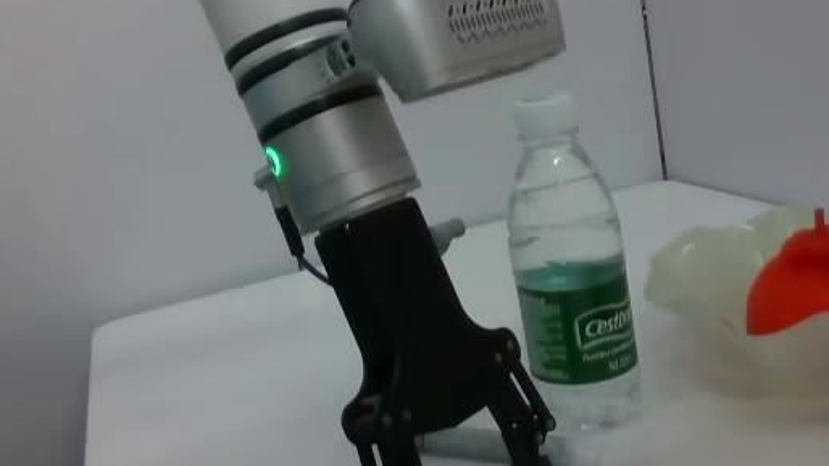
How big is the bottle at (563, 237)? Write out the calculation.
True size ≈ 17.7 cm
Opposite edges: (539, 99), (598, 427)
Size in pixels = √((598 - 539)² + (427 - 99)²) = 333 px
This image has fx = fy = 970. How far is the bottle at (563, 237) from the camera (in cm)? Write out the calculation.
Depth = focal length × true size / size in pixels = 970 × 17.7 / 333 = 51.6 cm
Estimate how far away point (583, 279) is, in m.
0.500
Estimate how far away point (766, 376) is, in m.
0.516
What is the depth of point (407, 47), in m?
0.361
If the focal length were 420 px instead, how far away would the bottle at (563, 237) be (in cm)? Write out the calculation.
Depth = focal length × true size / size in pixels = 420 × 17.7 / 333 = 22.3 cm
